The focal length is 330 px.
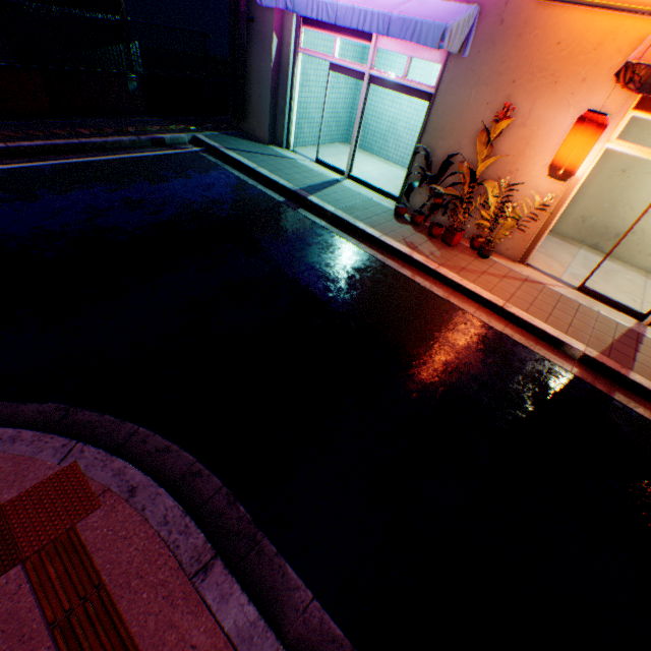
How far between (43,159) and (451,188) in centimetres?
918

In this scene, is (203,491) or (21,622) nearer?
(21,622)

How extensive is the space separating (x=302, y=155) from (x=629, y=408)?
9894 millimetres

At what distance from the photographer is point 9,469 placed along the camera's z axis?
266cm

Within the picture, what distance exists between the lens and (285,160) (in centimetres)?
951

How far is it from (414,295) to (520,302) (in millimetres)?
1968

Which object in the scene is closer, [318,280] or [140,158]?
[318,280]

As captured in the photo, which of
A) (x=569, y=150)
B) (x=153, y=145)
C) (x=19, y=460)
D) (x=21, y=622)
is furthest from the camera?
(x=153, y=145)

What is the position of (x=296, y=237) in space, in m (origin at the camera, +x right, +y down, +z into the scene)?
(-0.60, -1.82, 6.73)

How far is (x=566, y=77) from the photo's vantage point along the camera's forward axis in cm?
545

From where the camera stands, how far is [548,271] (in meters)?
7.18

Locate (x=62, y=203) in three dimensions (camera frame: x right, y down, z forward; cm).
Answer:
(-493, -228, 610)

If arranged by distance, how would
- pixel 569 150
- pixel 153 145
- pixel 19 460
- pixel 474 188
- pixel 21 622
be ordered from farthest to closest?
pixel 153 145 > pixel 474 188 > pixel 569 150 > pixel 19 460 > pixel 21 622

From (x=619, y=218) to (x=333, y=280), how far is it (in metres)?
7.64

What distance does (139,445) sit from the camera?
3174mm

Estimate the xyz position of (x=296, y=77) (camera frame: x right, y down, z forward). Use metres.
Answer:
(-0.80, -6.85, 9.01)

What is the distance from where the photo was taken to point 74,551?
92.9 inches

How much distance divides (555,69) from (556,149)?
1.23m

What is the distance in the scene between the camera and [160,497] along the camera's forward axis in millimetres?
2705

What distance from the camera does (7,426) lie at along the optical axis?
308cm

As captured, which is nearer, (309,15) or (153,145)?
(309,15)

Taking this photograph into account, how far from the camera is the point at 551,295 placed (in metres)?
6.40

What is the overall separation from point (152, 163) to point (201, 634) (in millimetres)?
9305
